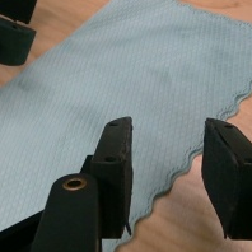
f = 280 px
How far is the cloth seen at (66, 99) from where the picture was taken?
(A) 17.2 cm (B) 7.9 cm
A
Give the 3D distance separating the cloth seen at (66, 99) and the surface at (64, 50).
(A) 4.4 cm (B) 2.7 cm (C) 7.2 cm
A
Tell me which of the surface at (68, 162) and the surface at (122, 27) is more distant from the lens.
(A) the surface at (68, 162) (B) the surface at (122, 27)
B
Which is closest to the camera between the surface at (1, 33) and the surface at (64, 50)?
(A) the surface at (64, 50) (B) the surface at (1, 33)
B
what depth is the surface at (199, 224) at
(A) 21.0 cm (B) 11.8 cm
B
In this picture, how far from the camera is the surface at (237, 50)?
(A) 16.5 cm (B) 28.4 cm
A
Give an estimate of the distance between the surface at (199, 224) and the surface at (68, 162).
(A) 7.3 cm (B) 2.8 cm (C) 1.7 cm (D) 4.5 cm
A
